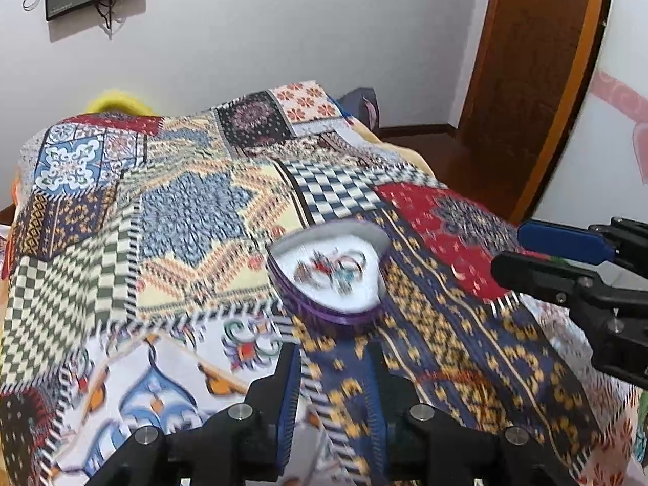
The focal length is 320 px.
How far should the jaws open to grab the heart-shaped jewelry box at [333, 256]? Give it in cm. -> Around 8.4 cm
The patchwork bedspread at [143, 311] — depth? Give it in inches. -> Around 8.4 in
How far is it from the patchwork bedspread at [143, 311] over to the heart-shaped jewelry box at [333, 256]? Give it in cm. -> Around 16.1 cm
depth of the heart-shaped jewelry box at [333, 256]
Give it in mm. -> Around 255 mm
